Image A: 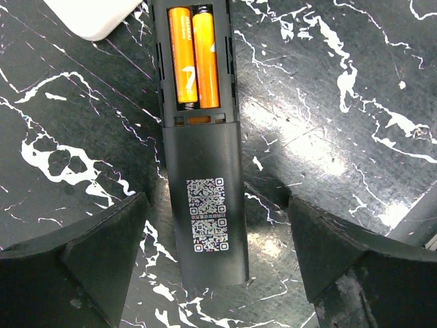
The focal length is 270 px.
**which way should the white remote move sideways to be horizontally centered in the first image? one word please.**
right

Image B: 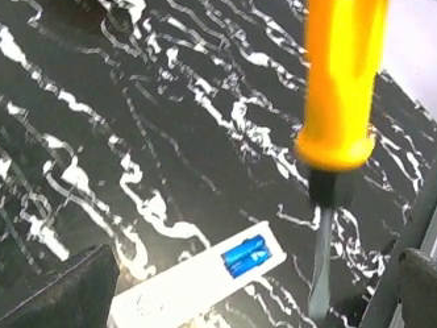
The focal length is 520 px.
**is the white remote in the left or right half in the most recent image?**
left

